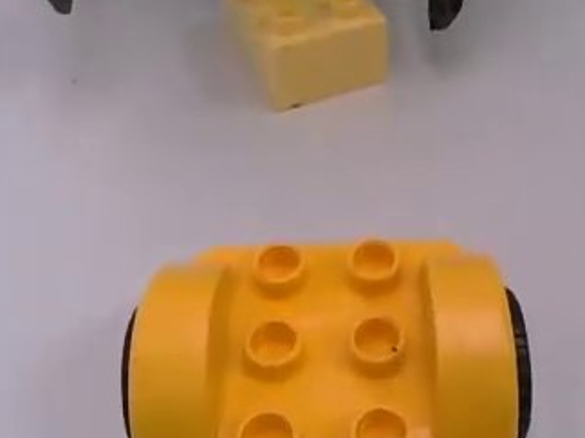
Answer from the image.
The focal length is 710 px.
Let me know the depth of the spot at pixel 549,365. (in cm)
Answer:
I'd say 13.0 cm.
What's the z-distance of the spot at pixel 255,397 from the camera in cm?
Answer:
About 10.6 cm.
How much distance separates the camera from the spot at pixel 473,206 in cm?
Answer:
Looks like 16.0 cm.
